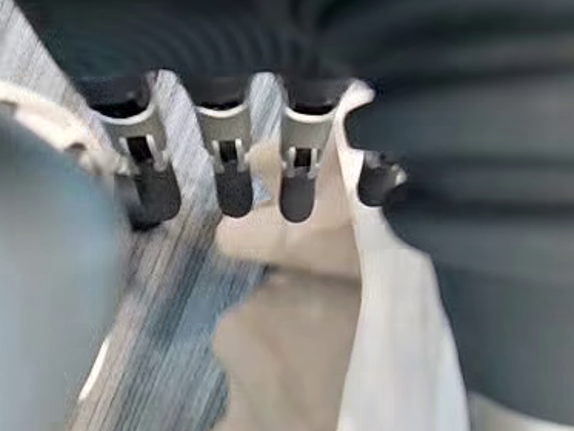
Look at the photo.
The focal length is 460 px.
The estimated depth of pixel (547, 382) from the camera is 6.0 centimetres.
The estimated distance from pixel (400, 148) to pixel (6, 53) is 62.7 centimetres.
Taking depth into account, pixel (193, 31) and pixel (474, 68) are 4.4 centimetres apart.
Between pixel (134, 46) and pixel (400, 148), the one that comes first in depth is pixel (400, 148).
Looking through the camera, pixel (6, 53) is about 55.7 centimetres away.
